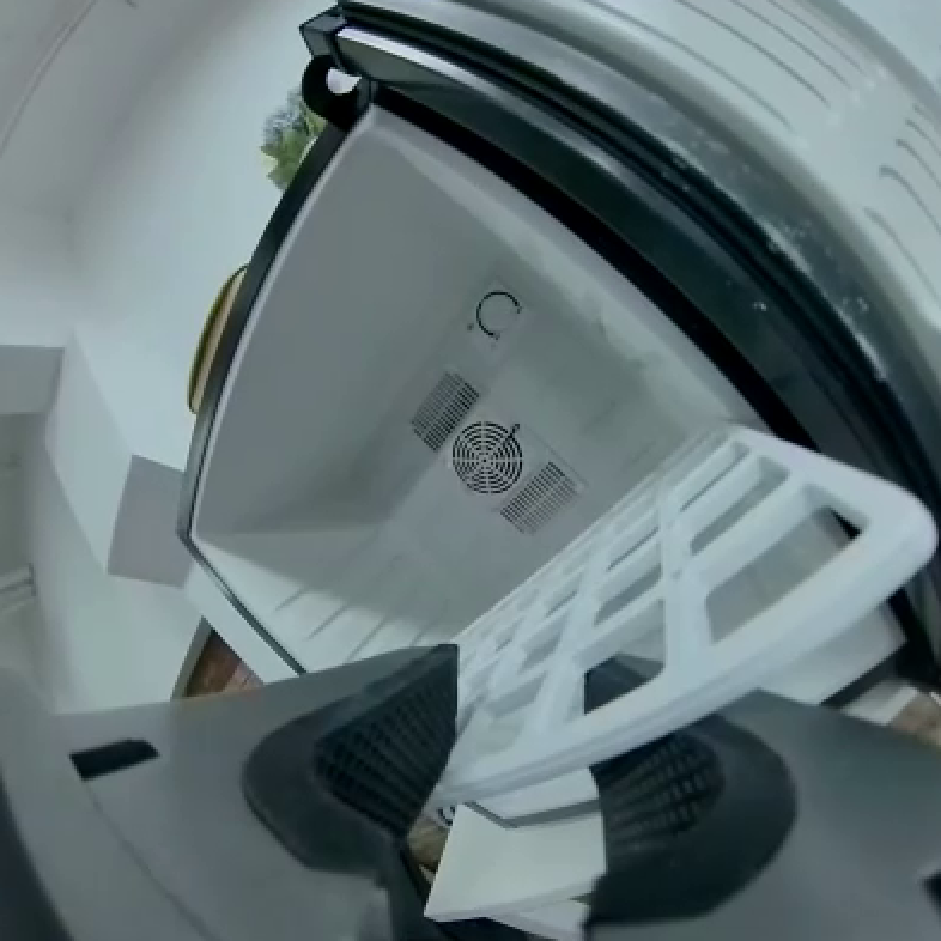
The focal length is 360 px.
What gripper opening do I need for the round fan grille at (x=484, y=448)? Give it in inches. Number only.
3.1
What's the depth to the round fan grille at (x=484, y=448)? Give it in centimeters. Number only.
38.0
